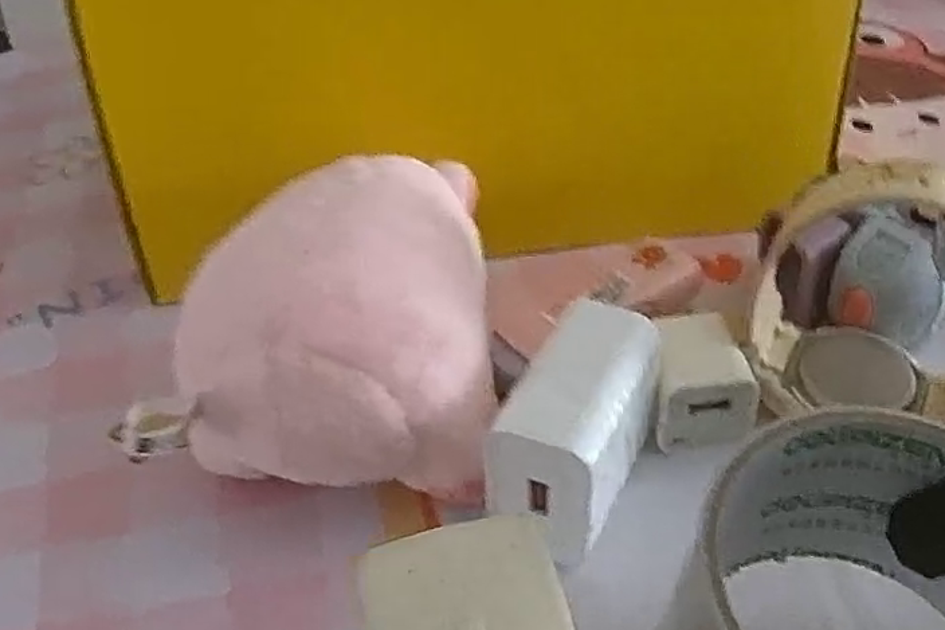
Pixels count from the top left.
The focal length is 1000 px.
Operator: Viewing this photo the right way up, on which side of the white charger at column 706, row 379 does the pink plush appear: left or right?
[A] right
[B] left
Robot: [B] left
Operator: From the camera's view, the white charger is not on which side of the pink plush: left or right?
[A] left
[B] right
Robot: [A] left
